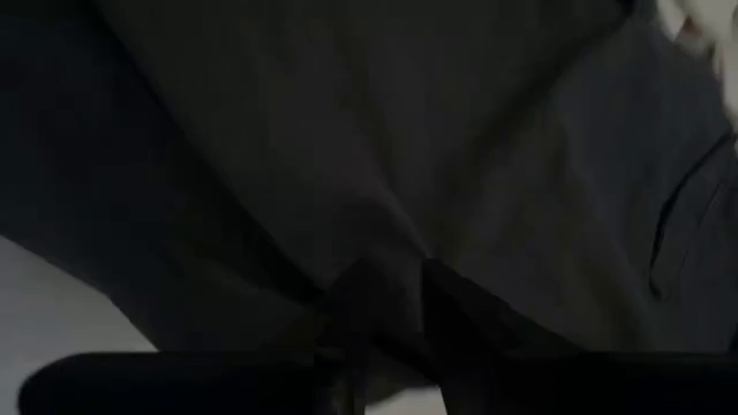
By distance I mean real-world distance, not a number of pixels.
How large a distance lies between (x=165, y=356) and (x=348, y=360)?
28 mm

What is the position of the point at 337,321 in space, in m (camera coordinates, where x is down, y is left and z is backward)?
(0.020, 0.006, -0.067)

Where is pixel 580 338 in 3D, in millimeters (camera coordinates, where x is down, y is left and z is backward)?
(75, -123, -219)

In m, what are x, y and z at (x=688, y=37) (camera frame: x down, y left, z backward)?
(-0.158, -0.289, -0.337)

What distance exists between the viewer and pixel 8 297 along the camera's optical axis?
117 mm

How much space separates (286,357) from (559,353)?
0.140 feet

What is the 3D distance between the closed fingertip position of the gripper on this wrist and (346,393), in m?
0.057

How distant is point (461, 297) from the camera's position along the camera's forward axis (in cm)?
7.8

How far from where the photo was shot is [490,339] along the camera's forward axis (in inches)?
2.45

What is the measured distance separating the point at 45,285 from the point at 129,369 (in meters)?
0.122

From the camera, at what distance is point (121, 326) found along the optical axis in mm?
132

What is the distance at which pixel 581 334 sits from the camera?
22.0 cm

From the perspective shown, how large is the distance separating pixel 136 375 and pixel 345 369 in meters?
0.028

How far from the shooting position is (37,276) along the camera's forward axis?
121 mm

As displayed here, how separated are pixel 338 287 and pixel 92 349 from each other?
0.344ft

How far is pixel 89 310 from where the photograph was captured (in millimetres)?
128

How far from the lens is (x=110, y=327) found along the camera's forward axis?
130mm

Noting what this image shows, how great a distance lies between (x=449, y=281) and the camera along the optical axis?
0.088 m
